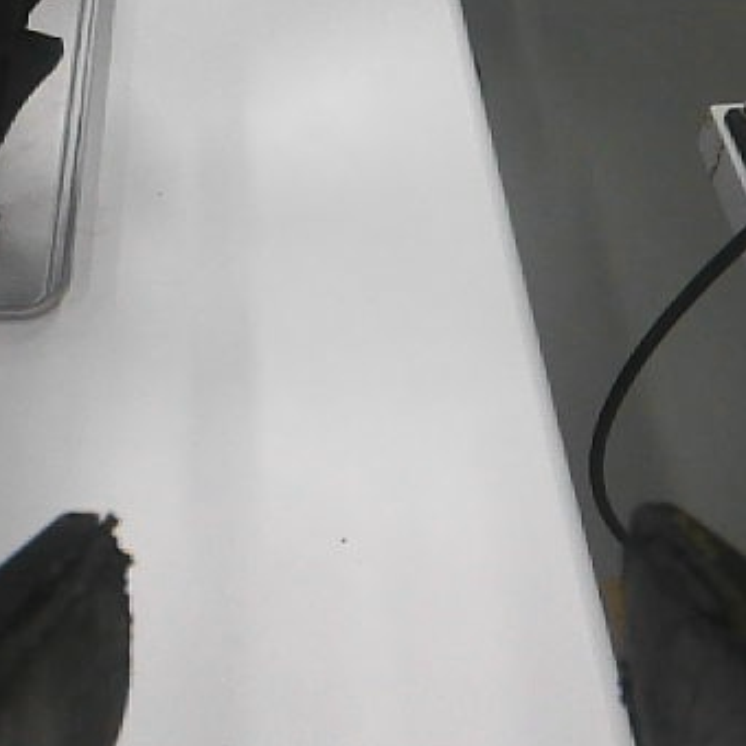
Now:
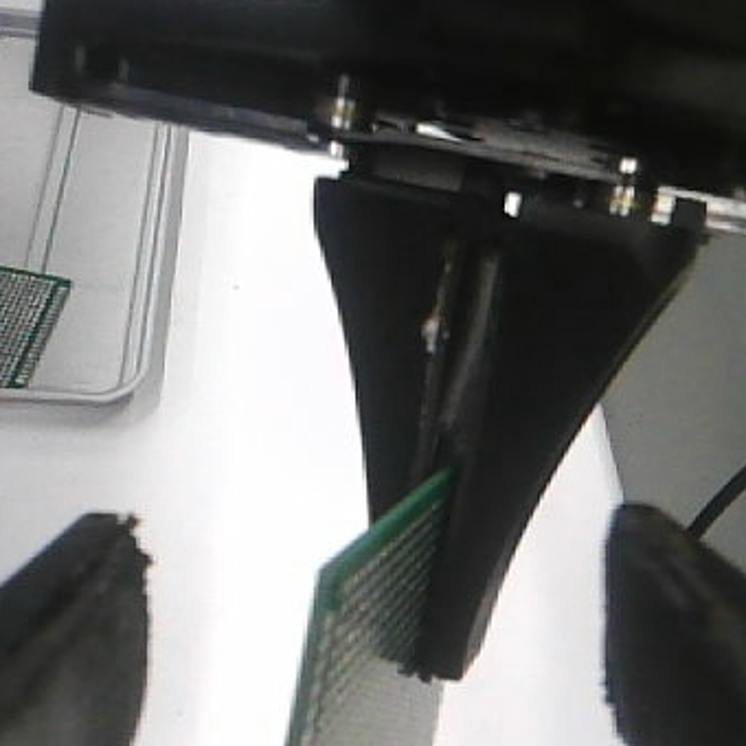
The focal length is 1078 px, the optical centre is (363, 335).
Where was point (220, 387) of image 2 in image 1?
[148, 290]
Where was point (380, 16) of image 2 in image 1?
moved
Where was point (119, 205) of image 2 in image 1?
[44, 123]
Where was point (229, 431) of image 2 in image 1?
[157, 330]
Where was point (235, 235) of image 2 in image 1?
[161, 143]
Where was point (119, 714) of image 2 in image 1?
on the gripper
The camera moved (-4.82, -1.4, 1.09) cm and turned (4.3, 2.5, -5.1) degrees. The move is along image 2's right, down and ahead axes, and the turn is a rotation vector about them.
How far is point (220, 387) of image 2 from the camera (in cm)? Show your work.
Match in image 1: (148, 290)
Lens distortion: small
With the camera's turn undone = (148, 290) rotated by (-4.3, -2.5, 5.1) degrees = (100, 350)
Disparity in x = 100 - 220 = -120 px
Pixels from centre = 100 - 363 = -263 px
Depth = (focal length * move right - pixels from centre * move ahead) / disparity = (1078 * (-4.82) - (-263) * 1.09) / (-120) = (-5195.96 - (-286.67)) / (-120) = -4909.29 / (-120) = 40.9 cm
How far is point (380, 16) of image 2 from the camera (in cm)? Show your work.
Match in image 1: it moved, so can't triangulate
Estimated depth ≈ 15.5 cm
